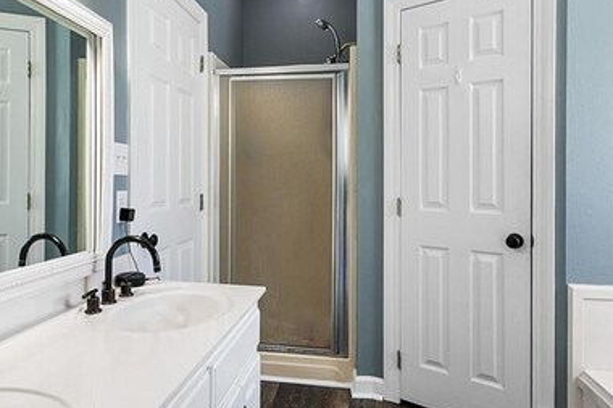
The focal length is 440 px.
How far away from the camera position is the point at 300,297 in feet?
8.91

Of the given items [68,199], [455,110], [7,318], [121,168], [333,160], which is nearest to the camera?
[7,318]

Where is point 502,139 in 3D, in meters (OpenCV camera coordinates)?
(0.88, -0.29, 2.03)

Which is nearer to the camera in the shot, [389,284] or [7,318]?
[7,318]

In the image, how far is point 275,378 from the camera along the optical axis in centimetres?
264

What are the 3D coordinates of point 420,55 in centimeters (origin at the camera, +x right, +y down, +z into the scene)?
(56, -75, 223)

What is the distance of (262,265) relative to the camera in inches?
108

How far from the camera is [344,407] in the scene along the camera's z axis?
232 centimetres

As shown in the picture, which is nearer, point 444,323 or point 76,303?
point 76,303

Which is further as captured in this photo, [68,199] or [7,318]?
[68,199]

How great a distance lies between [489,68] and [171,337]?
1.79 metres

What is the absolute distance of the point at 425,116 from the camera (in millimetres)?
2228

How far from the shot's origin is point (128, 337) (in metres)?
1.03

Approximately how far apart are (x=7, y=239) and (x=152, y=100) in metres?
0.96

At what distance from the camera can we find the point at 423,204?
225 centimetres

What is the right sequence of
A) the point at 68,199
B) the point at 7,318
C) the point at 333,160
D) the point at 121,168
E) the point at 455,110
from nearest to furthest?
the point at 7,318 < the point at 68,199 < the point at 121,168 < the point at 455,110 < the point at 333,160

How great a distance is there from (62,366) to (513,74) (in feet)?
6.59

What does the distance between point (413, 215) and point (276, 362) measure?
3.94 ft

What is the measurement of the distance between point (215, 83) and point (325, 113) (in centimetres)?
69

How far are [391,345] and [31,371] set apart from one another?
6.08 feet

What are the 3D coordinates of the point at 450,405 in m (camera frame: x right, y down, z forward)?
(0.69, 0.97, 2.20)

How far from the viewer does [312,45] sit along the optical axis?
3.41 m

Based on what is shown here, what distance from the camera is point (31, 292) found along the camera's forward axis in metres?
1.12
